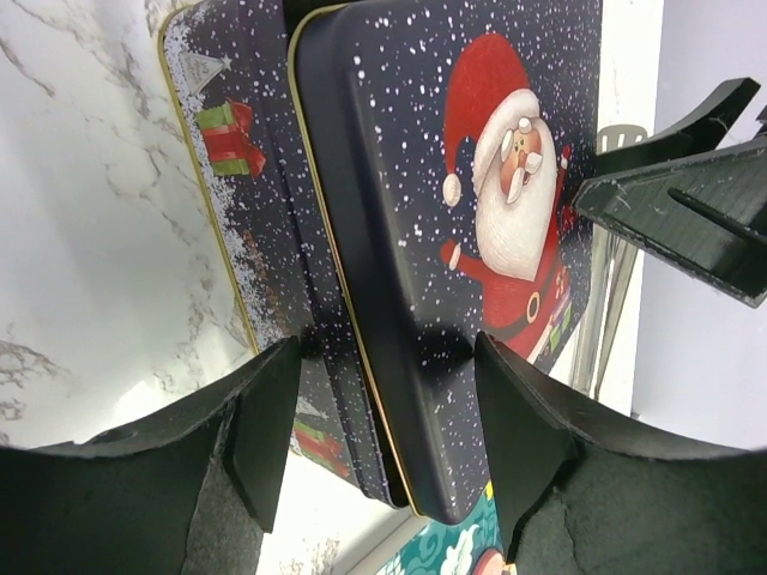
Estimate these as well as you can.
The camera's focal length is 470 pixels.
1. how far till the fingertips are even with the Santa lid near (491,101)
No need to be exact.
5 centimetres more.
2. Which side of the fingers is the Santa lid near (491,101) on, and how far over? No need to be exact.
Something like 3 centimetres to the right.
